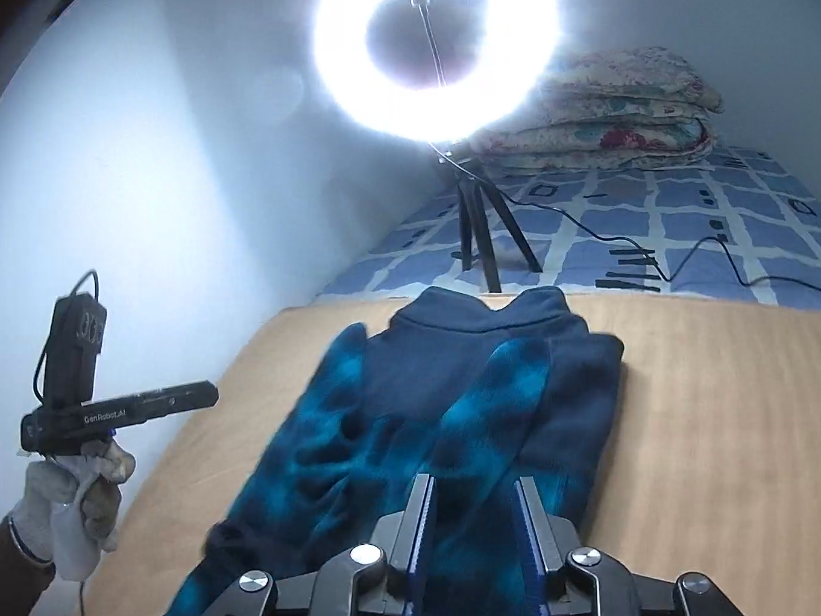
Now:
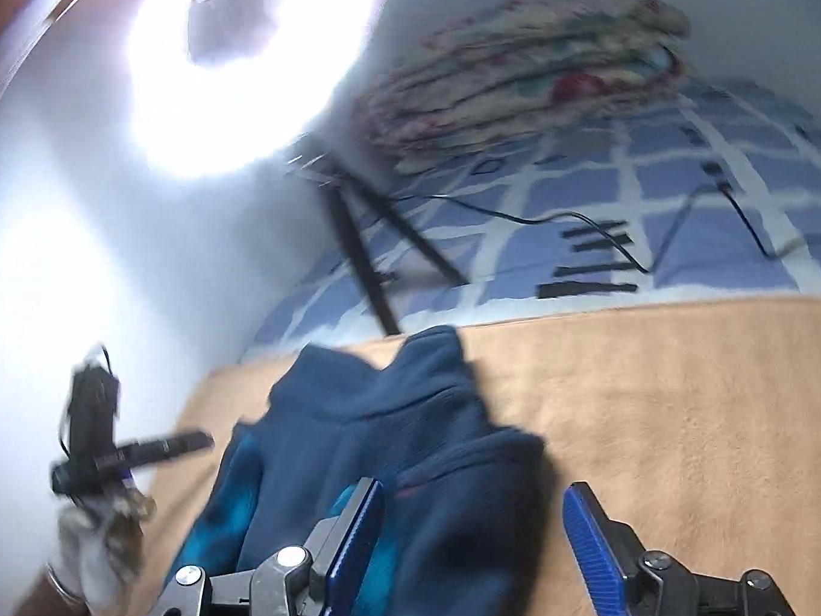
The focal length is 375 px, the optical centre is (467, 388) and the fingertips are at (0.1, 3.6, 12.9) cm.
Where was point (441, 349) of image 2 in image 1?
[552, 298]
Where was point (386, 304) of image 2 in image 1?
[496, 271]
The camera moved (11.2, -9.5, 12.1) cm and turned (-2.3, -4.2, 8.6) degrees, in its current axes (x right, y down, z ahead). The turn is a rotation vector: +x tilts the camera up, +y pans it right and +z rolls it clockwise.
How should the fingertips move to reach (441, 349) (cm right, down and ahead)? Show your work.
In image 1: (552, 298)
Lens distortion: small
Corrected for the turn = (552, 298) rotated by (2.3, 4.2, -8.6) degrees = (566, 266)
Shift in x = 566 - 441 = 125 px
Pixels from centre = 566 - 467 = 99 px
Depth = (focal length · move right - pixels from centre · move ahead) / shift = (375 · 11.2 - 99 · 12.1) / 125 = (4200 - 1197.9) / 125 = 3002.1 / 125 = 24.0 cm
Right of the camera = (x - centre x) · depth / focal length = (441 - 467) · 24.0 / 375 = -1.7 cm
Down from the camera = (y - centre y) · depth / focal length = (349 - 388) · 24.0 / 375 = -2.5 cm
From the fingertips = (right, down, depth) - fingertips = (-1.7, -2.5, 24.0) - (0.1, 3.6, 12.9) = (-1.8, -6.1, 11.1) cm
Between the fingers? no
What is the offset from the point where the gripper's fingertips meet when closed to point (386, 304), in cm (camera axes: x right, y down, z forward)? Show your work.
In image 1: (496, 271)
Lens distortion: small
Corrected for the turn = (496, 271) rotated by (2.3, 4.2, -8.6) degrees = (505, 248)
Shift in x = 505 - 386 = 119 px
Pixels from centre = 505 - 467 = 38 px
Depth = (focal length · move right - pixels from centre · move ahead) / shift = (375 · 11.2 - 38 · 12.1) / 119 = (4200 - 459.8) / 119 = 3740.2 / 119 = 31.4 cm
Right of the camera ≈ -7.0 cm
Down from the camera ≈ -7.3 cm
From the fingertips = (right, down, depth) - fingertips = (-7.0, -7.3, 31.4) - (0.1, 3.6, 12.9) = (-7.1, -10.9, 18.5) cm
Between the fingers? no
